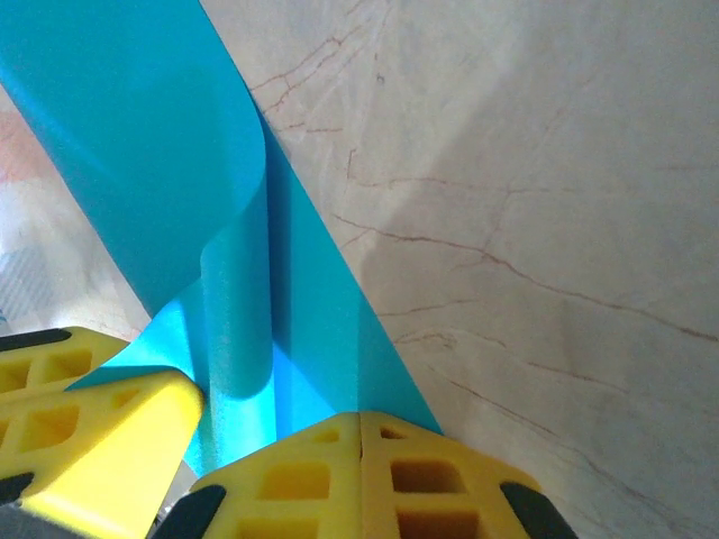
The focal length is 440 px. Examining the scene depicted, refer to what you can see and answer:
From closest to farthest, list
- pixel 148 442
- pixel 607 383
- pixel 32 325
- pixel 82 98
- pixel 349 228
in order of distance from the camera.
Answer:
pixel 607 383
pixel 349 228
pixel 148 442
pixel 82 98
pixel 32 325

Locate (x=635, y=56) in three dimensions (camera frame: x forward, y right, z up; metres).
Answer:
(0.041, 0.026, 0.020)

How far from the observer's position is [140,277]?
14.4 cm

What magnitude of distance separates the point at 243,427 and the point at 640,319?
0.297 feet

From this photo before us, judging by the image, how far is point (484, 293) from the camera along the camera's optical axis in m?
0.062

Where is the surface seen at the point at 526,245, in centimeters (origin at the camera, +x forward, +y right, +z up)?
(5.5, 2.1, 0.3)

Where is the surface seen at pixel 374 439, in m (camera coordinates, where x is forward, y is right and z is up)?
(0.077, 0.004, -0.029)

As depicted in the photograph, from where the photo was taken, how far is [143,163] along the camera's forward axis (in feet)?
0.388

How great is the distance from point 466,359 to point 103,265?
0.162m

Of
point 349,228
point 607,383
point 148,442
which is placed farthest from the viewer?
point 148,442

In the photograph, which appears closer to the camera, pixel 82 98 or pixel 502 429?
pixel 502 429

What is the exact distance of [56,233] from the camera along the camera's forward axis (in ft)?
0.684

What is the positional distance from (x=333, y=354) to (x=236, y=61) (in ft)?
0.190

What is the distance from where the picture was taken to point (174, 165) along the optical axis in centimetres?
10.9

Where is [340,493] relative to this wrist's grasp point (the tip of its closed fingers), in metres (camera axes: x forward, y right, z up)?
(-0.031, -0.003, 0.004)

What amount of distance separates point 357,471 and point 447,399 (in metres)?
0.019

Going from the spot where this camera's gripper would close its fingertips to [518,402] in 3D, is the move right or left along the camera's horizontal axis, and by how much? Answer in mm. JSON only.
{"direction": "right", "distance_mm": 23}

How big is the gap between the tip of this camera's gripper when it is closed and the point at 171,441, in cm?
4.9

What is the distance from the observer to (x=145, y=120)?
0.109 meters

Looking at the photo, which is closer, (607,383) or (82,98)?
(607,383)

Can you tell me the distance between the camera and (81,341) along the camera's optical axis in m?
0.117

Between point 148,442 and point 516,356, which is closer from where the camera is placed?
point 516,356

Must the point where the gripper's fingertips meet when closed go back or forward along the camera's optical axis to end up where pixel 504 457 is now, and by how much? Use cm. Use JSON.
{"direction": "back", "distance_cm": 2.3}

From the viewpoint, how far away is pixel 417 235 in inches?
2.59

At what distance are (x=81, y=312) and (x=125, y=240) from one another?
12.1cm

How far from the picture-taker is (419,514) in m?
0.058
